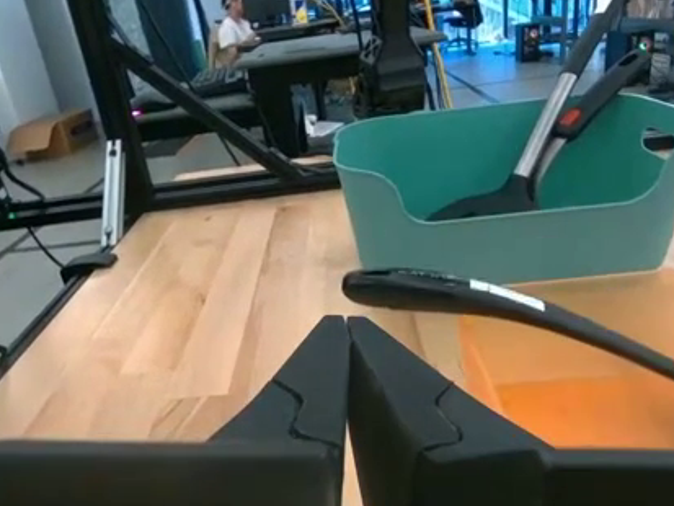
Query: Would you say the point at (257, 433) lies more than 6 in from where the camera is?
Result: no
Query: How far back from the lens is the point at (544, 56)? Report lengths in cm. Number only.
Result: 493.4
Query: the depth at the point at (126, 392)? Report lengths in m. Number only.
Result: 0.375
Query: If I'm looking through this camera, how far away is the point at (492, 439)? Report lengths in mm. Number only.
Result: 62
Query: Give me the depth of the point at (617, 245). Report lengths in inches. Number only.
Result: 15.9
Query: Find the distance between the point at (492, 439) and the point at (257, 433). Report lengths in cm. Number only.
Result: 2.7
